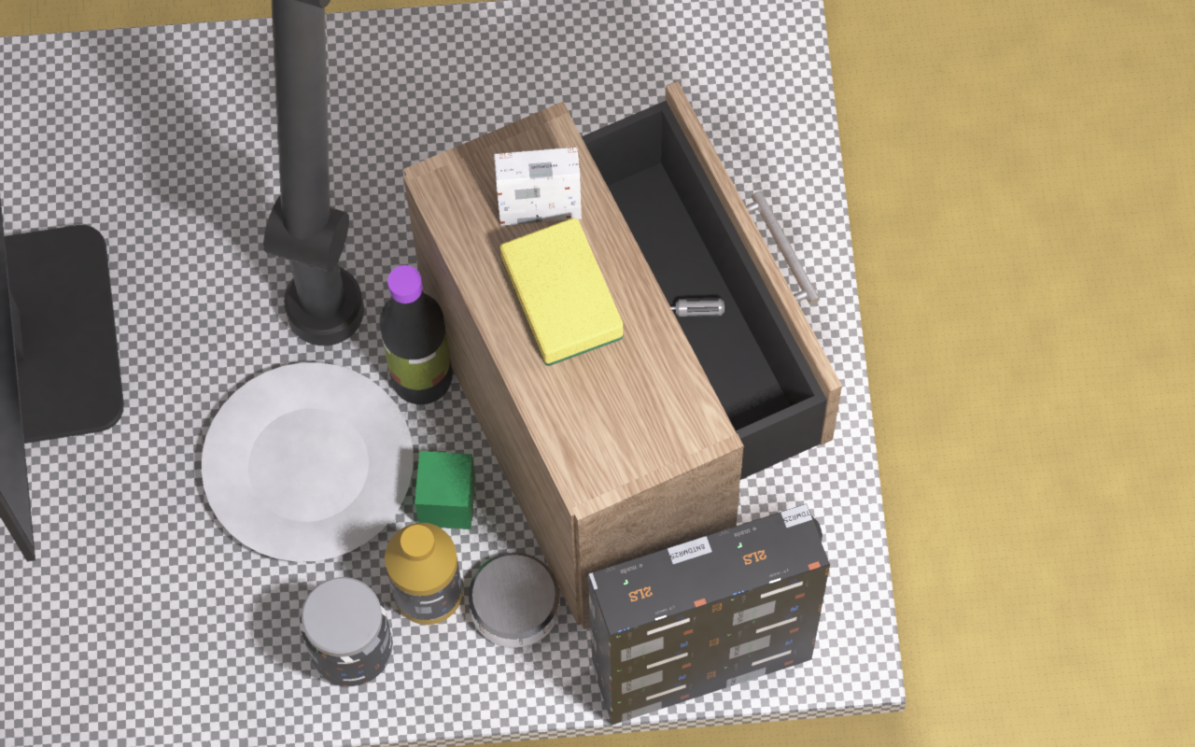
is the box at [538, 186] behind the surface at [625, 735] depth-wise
No
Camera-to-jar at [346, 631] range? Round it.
270 cm
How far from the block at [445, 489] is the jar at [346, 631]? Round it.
18 cm
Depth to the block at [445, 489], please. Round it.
279 cm
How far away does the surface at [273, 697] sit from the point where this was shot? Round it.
279 cm
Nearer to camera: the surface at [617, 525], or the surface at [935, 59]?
The surface at [617, 525]
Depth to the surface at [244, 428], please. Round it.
288 cm
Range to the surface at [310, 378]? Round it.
289 cm
